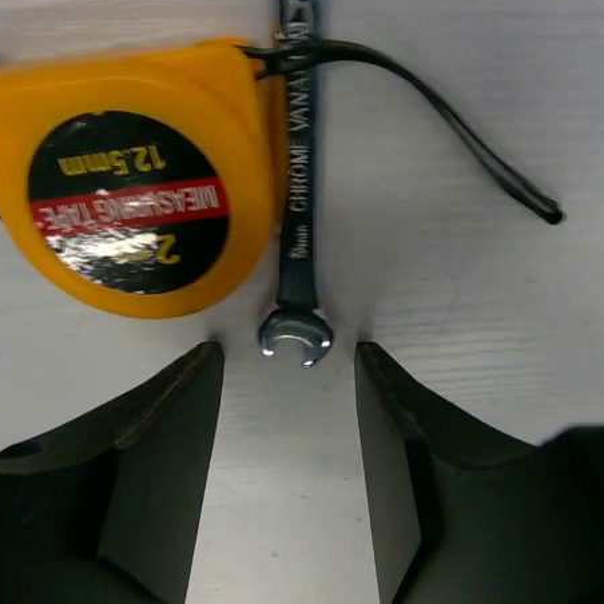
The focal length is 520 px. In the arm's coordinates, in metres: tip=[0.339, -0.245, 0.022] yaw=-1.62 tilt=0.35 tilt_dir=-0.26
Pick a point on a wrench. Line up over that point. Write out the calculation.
Wrench: at (294, 320)
Going straight down, the gripper lands at: (286, 351)
Offset right in the image ≈ 0.002 m
Offset up in the image ≈ 0.015 m
Image right, in the arm's axes = (cos(yaw), sin(yaw)) = (cos(-1.62), sin(-1.62)) = (-0.049, -0.999)
Image up, in the arm's axes = (-sin(yaw), cos(yaw)) = (0.999, -0.049)
Move = offset right * image right + offset up * image up = 0.002 * (-0.049, -0.999) + 0.015 * (0.999, -0.049) = (0.015, -0.003) m
Goal = tip + move = (0.339, -0.245) + (0.015, -0.003) = (0.354, -0.248) m
Distance to move = sqrt(0.015^2 + (-0.003)^2) = 0.015 m
Lined up to begin with (within 0.02 m)? 0.015 < 0.02, so yes
